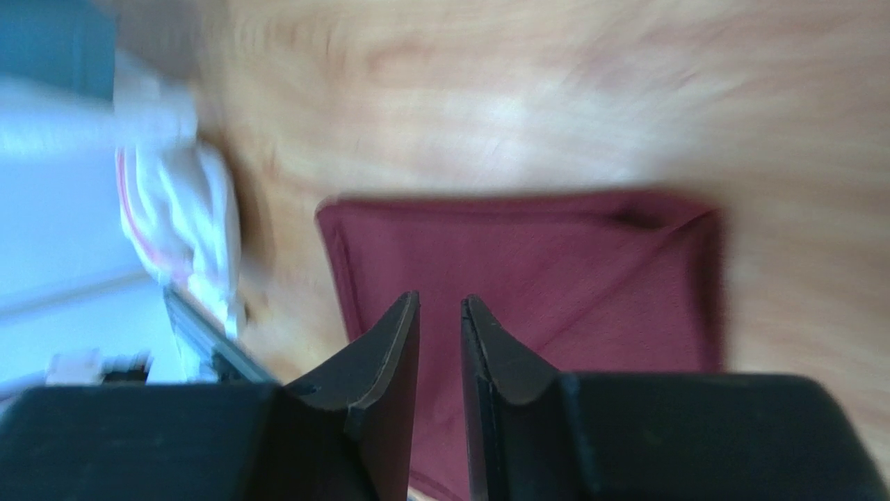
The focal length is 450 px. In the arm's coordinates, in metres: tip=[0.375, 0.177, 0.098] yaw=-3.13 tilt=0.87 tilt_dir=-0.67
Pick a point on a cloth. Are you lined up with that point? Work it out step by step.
Cloth: pixel (588, 266)
Going straight down, the gripper lands at: (562, 235)
Gap right in the picture ≈ 0.014 m
Gap up in the picture ≈ -0.012 m
Picture right, in the arm's axes = (cos(yaw), sin(yaw)) = (cos(-3.13), sin(-3.13)) = (-1.000, -0.012)
Picture up, in the arm's axes = (-sin(yaw), cos(yaw)) = (0.012, -1.000)
Move = gap right × picture right + gap up × picture up = 0.014 × (-1.000, -0.012) + (-0.012) × (0.012, -1.000) = (-0.014, 0.012) m
Goal = tip + move = (0.375, 0.177) + (-0.014, 0.012) = (0.361, 0.189) m
Length of the move = √((-0.014)² + 0.012²) = 0.018 m
Lined up (within 0.02 m)? 0.018 < 0.02, so yes
